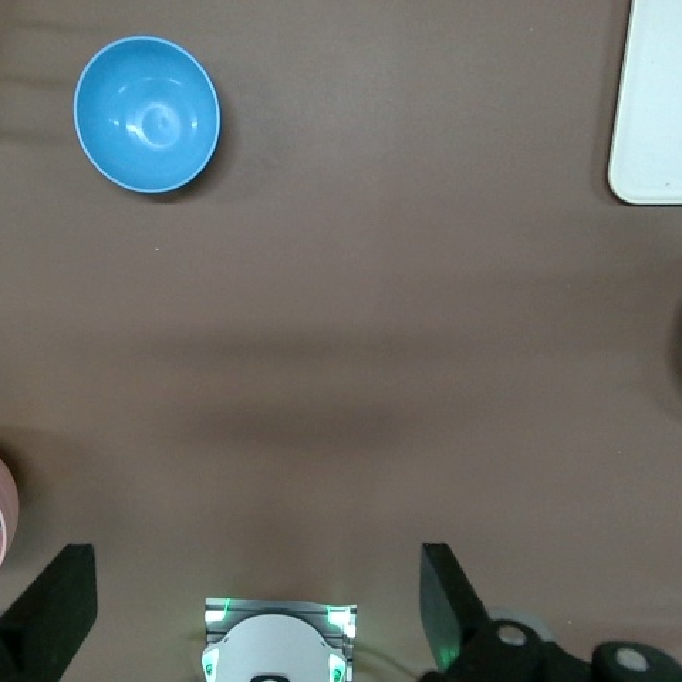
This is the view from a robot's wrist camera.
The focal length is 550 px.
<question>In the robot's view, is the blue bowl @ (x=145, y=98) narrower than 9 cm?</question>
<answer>Nope</answer>
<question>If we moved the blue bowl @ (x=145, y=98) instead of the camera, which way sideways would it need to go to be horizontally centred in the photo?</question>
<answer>right</answer>
